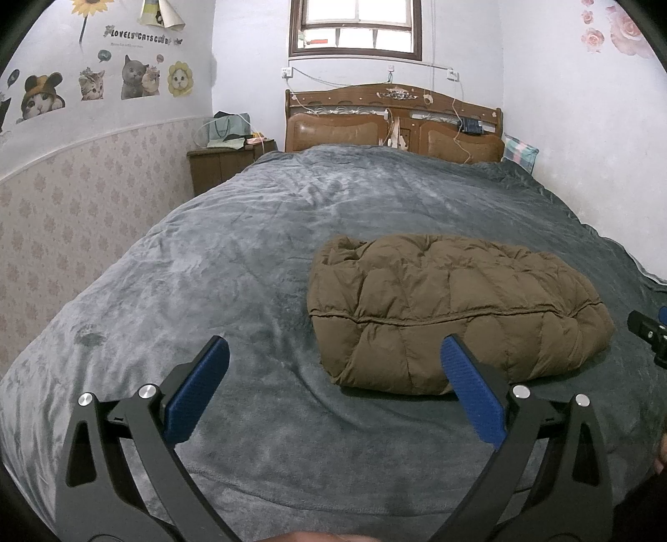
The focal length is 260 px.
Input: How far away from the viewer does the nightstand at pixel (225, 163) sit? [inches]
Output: Maybe 72.3 in.
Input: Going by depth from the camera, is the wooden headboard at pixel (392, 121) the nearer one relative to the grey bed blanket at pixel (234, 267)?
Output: No
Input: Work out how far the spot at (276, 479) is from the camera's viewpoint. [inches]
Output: That's 7.9 in.
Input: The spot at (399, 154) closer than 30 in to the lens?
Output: No
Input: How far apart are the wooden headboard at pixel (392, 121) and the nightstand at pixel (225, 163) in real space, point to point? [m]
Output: Around 1.416 m, point to point.
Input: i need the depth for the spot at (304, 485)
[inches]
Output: Estimated at 7.8 in.
